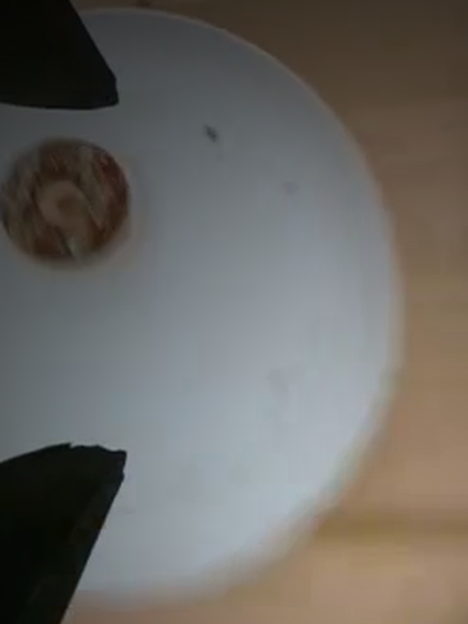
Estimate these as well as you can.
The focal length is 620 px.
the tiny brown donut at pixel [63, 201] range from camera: 21.9 cm
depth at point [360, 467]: 22.5 cm
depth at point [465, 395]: 21.8 cm
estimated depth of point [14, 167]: 21.8 cm
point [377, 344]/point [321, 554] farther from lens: Point [321, 554]
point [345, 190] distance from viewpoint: 20.4 cm
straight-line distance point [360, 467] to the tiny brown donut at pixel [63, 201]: 14.1 cm
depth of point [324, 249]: 21.2 cm
